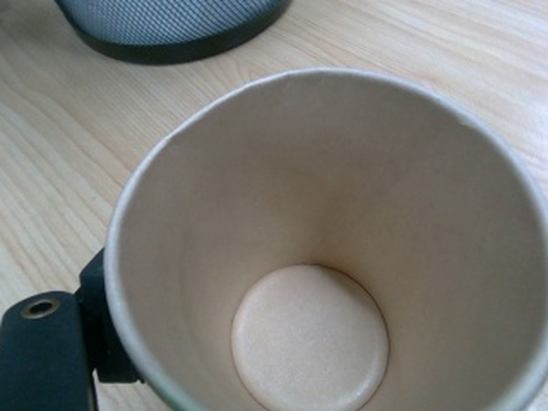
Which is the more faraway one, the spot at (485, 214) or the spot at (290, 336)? spot at (290, 336)
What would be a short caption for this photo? Looking into an empty paper cup
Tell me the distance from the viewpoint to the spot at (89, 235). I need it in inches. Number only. 7.6
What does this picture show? It shows a close-up view down into an empty paper cup above a light wood-grain surface.
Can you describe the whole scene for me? An empty paper cup with a pale rim and a beige inside fills much of the view, seen from above. A black gripper part is at the lower left, next to the cup. Behind it, part of a dark mesh object rests on a light wood-grain surface.
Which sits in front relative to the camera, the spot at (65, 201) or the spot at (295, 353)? spot at (295, 353)
